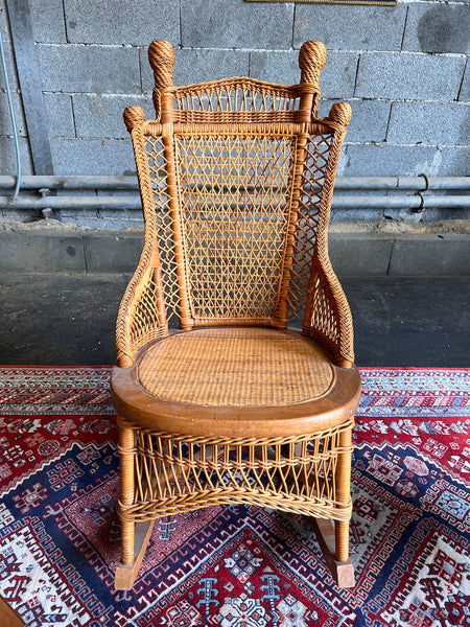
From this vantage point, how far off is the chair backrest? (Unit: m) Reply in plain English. 1.55 m from the camera.
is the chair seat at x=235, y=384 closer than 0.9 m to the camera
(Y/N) N
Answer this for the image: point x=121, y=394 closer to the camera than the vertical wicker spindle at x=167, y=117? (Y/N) Y
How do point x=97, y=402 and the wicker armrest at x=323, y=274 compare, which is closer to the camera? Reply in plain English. The wicker armrest at x=323, y=274 is closer.
